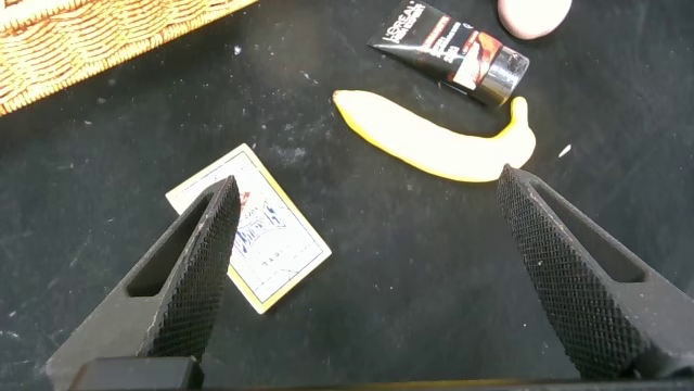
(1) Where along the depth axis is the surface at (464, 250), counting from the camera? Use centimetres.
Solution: 28.2
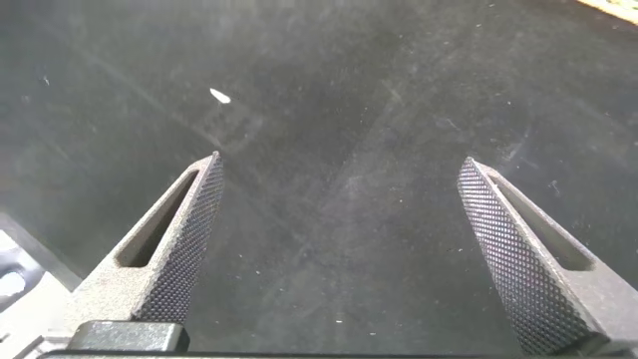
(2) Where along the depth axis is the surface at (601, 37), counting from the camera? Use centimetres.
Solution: 29.6
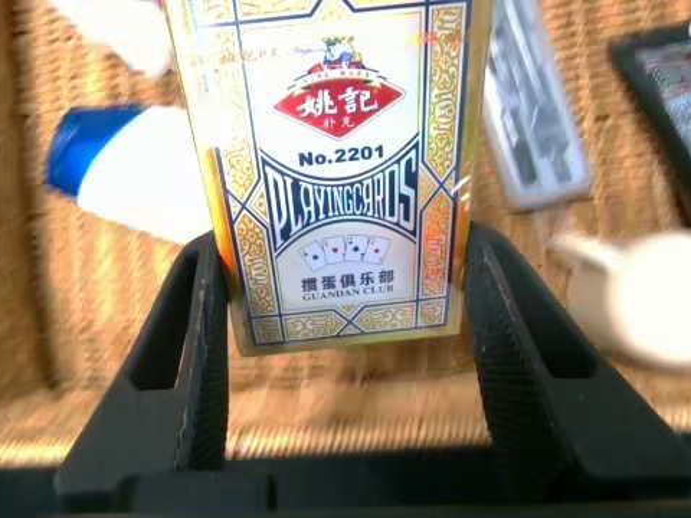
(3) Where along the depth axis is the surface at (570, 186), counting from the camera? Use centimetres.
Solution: 21.1
